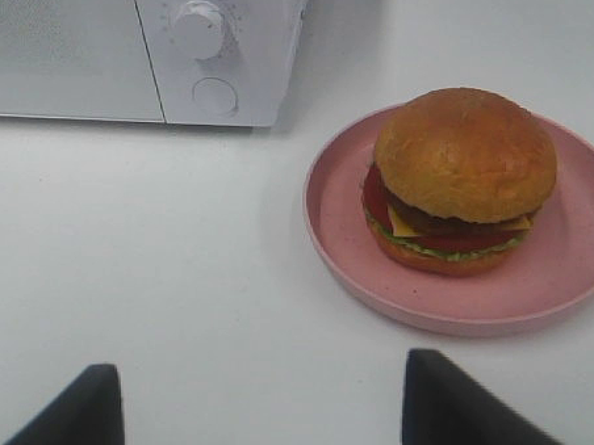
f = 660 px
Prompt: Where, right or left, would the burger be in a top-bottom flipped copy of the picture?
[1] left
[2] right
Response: 2

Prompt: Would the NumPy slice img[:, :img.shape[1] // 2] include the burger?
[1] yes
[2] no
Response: 2

